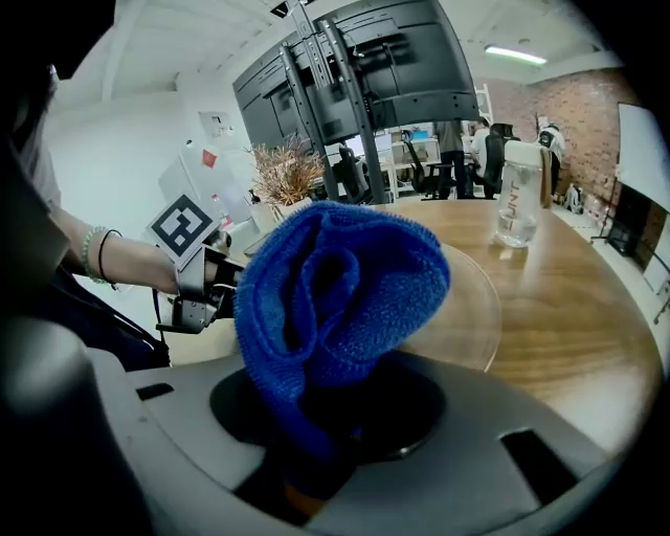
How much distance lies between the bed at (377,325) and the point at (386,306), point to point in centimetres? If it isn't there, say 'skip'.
skip

